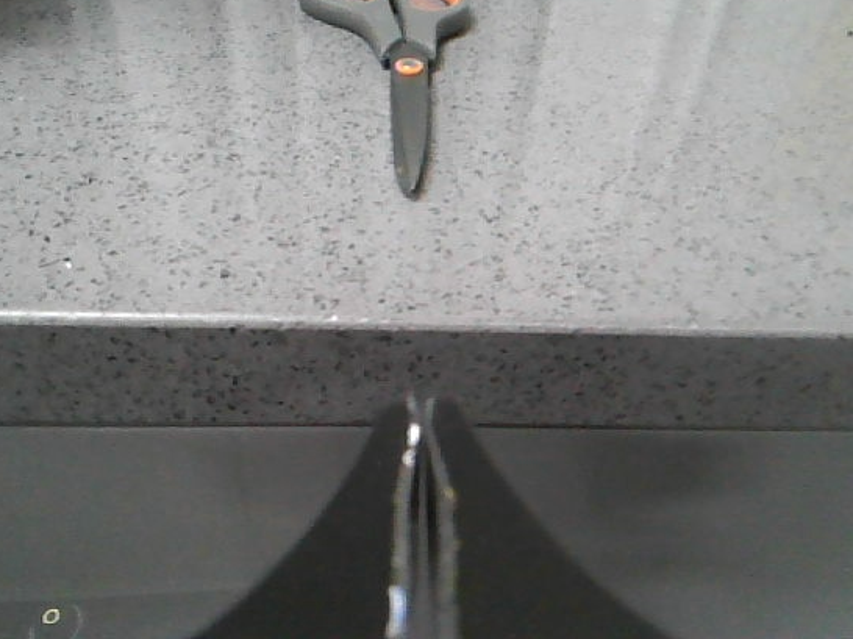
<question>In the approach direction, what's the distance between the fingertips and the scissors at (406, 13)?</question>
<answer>255 millimetres</answer>
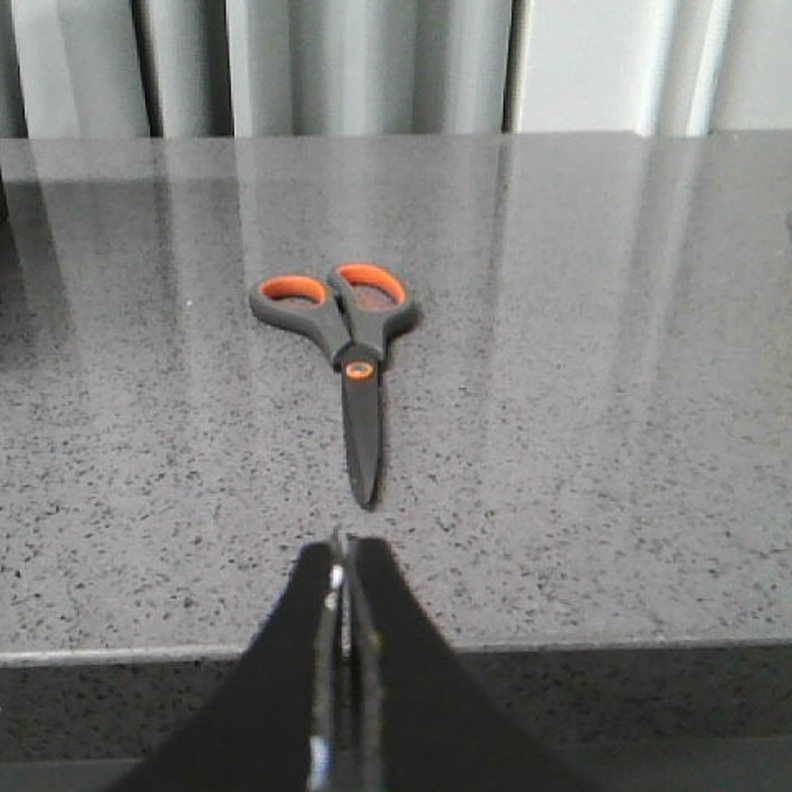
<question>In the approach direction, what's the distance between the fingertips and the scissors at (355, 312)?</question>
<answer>260 millimetres</answer>
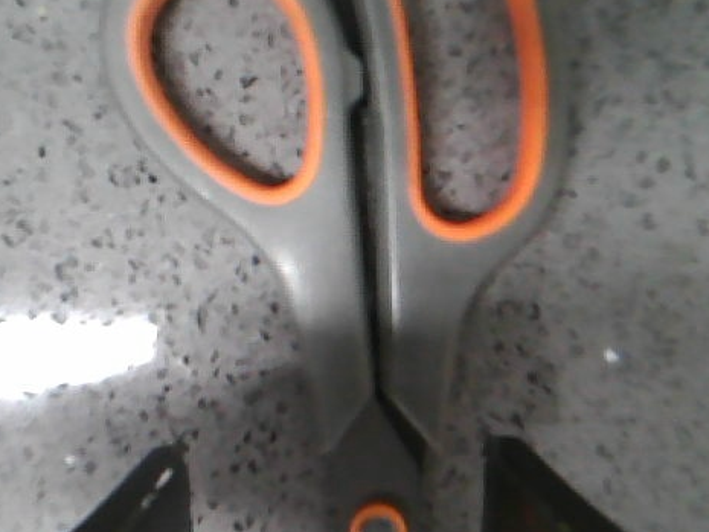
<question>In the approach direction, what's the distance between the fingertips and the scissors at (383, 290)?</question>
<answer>24 millimetres</answer>
